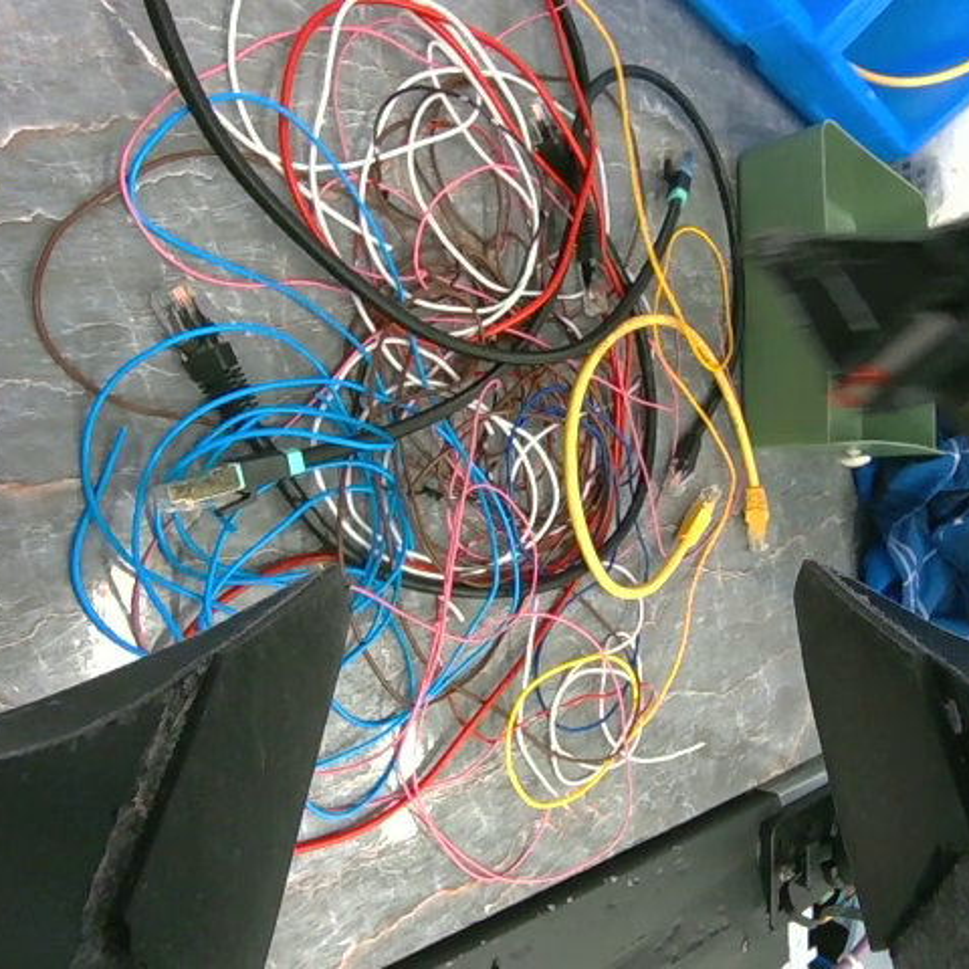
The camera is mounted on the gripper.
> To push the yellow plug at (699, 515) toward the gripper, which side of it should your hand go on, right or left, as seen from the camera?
right
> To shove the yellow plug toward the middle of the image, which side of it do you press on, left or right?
right
